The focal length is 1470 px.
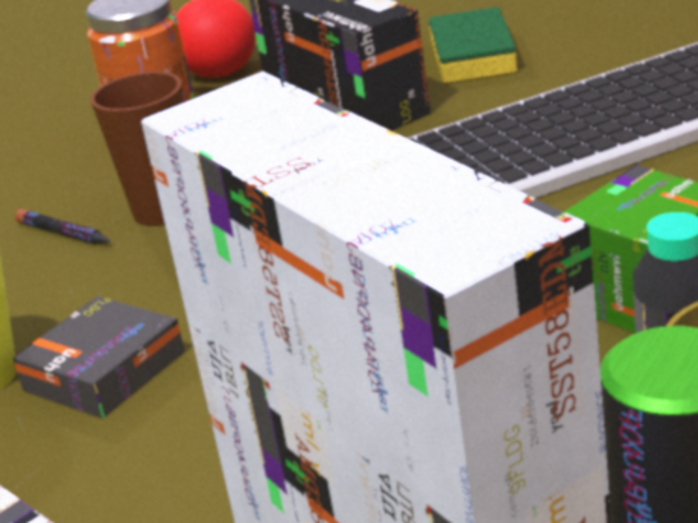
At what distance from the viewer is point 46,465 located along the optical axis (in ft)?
2.852

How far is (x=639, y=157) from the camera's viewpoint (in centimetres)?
108.7

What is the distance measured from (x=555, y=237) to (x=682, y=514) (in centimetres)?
28.3

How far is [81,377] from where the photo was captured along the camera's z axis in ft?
2.940

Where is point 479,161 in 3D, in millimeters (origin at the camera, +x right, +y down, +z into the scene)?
(97, -74, 1095)

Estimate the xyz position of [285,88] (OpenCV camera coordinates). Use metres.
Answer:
(-0.024, -0.064, 0.546)

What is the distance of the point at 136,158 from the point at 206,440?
0.936 feet

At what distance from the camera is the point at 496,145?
1.112m

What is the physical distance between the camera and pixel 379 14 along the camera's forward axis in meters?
1.170

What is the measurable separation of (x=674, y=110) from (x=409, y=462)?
2.342ft

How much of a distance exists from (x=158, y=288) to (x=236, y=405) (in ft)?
1.525

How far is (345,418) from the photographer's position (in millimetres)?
494

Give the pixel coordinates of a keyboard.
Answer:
(613,119)

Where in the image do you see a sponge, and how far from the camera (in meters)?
[472, 44], 1.266 meters

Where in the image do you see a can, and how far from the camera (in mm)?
(678,465), 650 mm

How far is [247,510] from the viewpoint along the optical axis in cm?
61.7

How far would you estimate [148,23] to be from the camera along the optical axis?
46.42 inches
